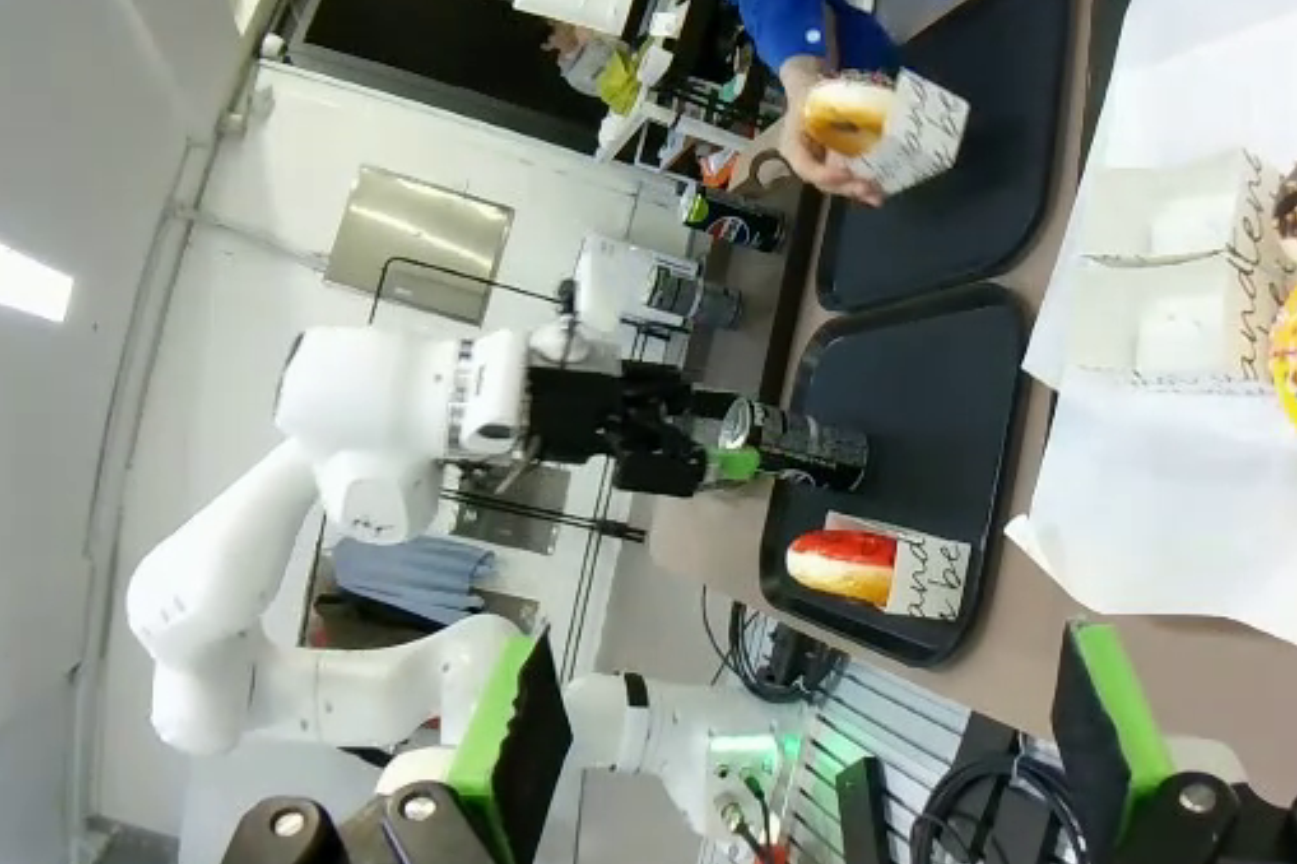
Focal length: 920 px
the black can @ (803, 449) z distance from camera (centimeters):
69.6
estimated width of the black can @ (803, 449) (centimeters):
4.9
